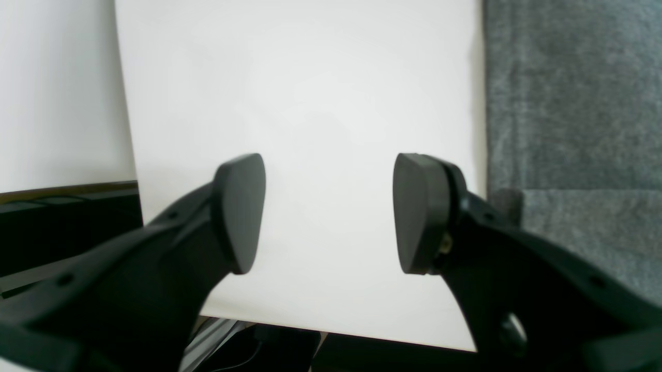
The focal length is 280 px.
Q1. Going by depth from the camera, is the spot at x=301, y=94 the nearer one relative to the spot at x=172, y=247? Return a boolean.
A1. False

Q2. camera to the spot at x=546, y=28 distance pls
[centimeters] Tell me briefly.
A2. 16.6 centimetres from the camera.

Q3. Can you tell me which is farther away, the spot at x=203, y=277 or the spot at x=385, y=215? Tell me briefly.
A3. The spot at x=385, y=215, by depth.

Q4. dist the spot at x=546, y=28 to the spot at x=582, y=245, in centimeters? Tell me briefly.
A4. It comes to 13.0 centimetres.

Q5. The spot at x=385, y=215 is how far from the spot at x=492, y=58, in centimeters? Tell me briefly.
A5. It comes to 12.6 centimetres.

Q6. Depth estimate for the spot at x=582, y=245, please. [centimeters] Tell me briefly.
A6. Depth: 16.0 centimetres.

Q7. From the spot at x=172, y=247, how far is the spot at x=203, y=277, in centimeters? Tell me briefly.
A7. ~1.6 centimetres

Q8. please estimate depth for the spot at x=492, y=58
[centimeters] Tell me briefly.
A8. Close to 17.7 centimetres.

